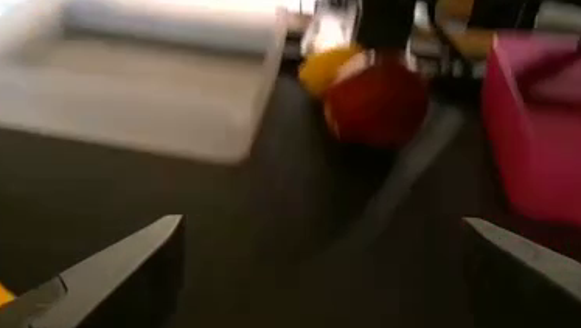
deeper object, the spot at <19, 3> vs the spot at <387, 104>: The spot at <19, 3>.
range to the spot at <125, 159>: 40.0 centimeters.
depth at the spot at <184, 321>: 29.4 centimeters.
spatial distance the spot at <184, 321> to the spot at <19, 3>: 36.6 centimeters.
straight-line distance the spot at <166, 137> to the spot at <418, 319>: 23.1 centimeters.
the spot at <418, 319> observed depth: 30.7 centimeters.
